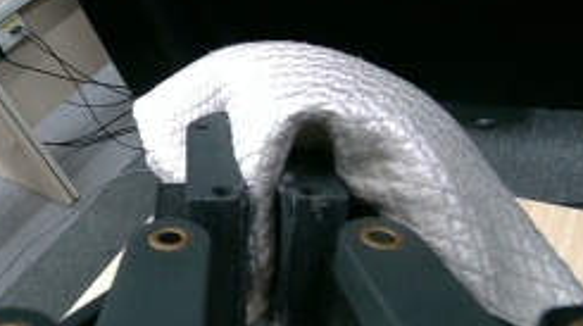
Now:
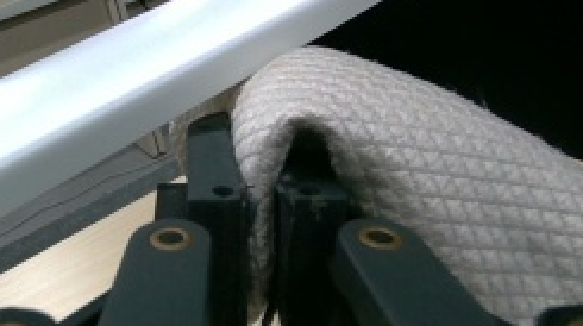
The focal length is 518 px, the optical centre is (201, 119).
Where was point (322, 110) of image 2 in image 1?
moved
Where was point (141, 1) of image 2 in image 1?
[2, 55]
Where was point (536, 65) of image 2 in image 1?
[402, 23]
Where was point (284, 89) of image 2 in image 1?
moved
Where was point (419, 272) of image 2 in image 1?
on the gripper
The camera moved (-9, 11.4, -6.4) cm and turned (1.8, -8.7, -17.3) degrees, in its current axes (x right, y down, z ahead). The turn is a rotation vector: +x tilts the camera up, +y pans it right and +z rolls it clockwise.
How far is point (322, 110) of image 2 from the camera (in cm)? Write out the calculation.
In image 1: it moved, so can't triangulate
Estimated depth ~ 8.8 cm
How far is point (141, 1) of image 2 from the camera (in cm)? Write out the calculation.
In image 1: (2, 55)
Lens distortion: small
Without the rotation = (2, 55) rotated by (-1.8, 8.7, 17.3) degrees = (111, 31)
Disparity in x = 111 - 141 = -30 px
Pixels from centre = 111 - 201 = -90 px
Depth = (focal length * move right - pixels from centre * move ahead) / disparity = (518 * (-9) - (-90) * (-6.4)) / (-30) = (-4662 - 576) / (-30) = -5238 / (-30) = 174.6 cm
